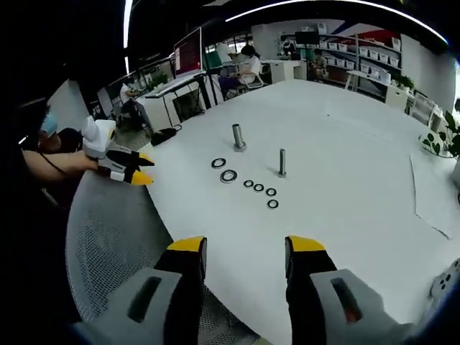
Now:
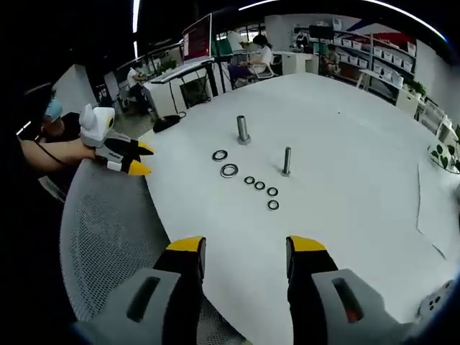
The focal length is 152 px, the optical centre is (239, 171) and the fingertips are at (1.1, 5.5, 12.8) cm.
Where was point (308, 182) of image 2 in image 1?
[304, 181]
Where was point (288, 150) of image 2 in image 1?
[282, 152]
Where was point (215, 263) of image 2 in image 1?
[216, 264]
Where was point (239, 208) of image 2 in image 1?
[240, 210]
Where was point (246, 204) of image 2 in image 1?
[245, 206]
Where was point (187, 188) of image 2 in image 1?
[189, 195]
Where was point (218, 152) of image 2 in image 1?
[216, 160]
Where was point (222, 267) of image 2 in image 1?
[223, 268]
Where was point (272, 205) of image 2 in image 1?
[272, 204]
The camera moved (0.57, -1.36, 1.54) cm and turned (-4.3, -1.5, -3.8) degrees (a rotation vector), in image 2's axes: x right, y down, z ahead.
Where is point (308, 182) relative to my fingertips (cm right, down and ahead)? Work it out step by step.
Match in image 1: (304, 181)
Lens distortion: small
With the camera's turn undone = (304, 181) rotated by (4.3, 1.5, 3.8) degrees = (308, 174)
Parallax in y = 174 - 182 = -8 px, too small to triangulate
Depth by eye ≈ 25.1 cm
Right of the camera ≈ 12.3 cm
Down from the camera ≈ 2.1 cm
Offset = (right, down, depth) - fingertips = (12.3, 2.1, 25.1) - (1.1, 5.5, 12.8) = (11.2, -3.4, 12.3) cm
Between the fingers? no
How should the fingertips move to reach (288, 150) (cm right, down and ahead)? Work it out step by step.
Match in image 1: (282, 152)
Lens distortion: small
With the camera's turn undone = (282, 152) rotated by (4.3, 1.5, 3.8) degrees = (288, 143)
Parallax in y = 143 - 150 = -7 px, too small to triangulate
Depth by eye ≈ 23.2 cm
Right of the camera ≈ 7.8 cm
Down from the camera ≈ -3.3 cm
Offset = (right, down, depth) - fingertips = (7.8, -3.3, 23.2) - (1.1, 5.5, 12.8) = (6.7, -8.8, 10.4) cm
Between the fingers? no
